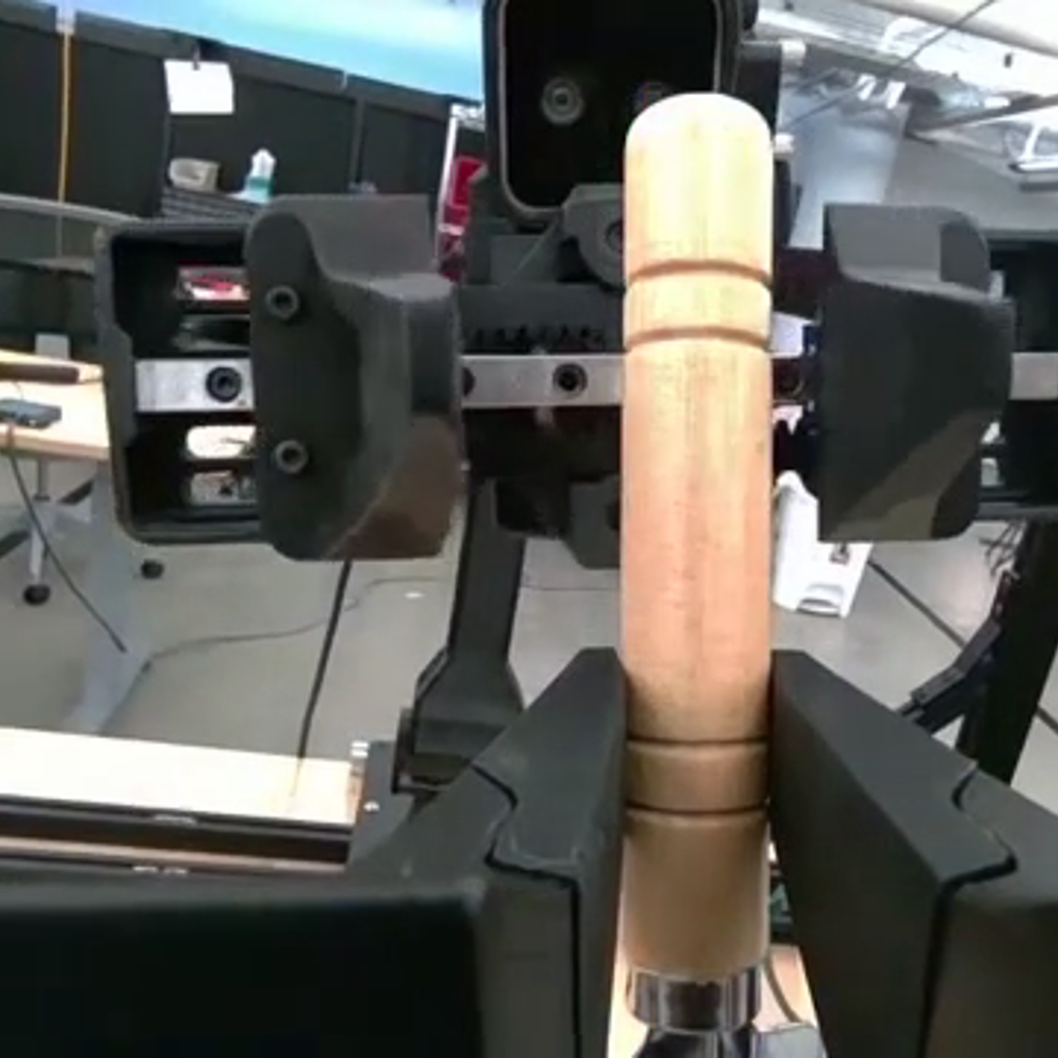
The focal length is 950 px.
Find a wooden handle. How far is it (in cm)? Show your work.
Position in the image: (697, 442)
Endpoints: (621, 576), (768, 576)
Span in the image = 768 - 621 = 147 px
Real span: about 1.5 cm
Distance from the camera = focal length * real span / span in the image = 950 * 1.5 / 147 = 9.7 cm
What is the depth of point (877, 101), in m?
5.153
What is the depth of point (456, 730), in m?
0.599
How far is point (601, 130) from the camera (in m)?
0.193
